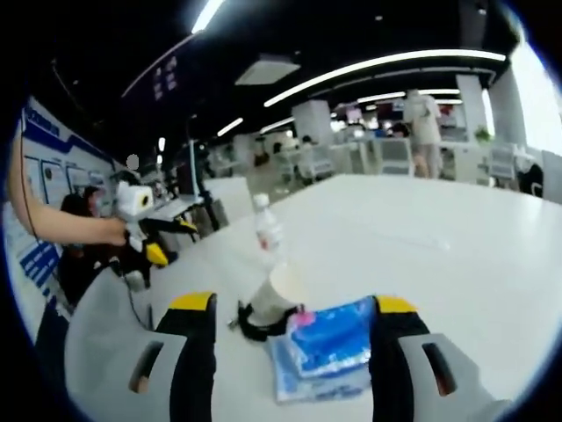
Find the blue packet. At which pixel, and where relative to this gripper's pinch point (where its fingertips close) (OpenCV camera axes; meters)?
(329,345), offset (0.040, 0.113, 0.065)

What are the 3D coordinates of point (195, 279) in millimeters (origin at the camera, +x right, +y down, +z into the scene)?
(-260, 178, 444)

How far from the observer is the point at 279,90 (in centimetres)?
403.3

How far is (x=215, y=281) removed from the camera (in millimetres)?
422

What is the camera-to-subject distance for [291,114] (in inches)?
193.18

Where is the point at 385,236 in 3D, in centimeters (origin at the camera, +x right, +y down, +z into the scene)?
(25.0, 5.6, 43.7)

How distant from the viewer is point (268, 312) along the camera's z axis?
26.7 cm

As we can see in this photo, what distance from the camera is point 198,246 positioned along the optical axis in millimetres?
641

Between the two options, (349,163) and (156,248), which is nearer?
(156,248)

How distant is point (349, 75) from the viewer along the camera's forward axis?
12.079ft

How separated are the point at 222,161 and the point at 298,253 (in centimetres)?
498.0

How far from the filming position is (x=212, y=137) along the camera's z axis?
456.0 cm

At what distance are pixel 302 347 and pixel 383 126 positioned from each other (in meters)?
3.337

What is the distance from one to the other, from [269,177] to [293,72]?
8.788 feet

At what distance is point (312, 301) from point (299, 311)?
0.039m

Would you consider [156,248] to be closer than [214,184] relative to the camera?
Yes

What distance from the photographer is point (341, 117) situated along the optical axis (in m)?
3.243

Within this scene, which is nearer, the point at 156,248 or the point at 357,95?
the point at 156,248
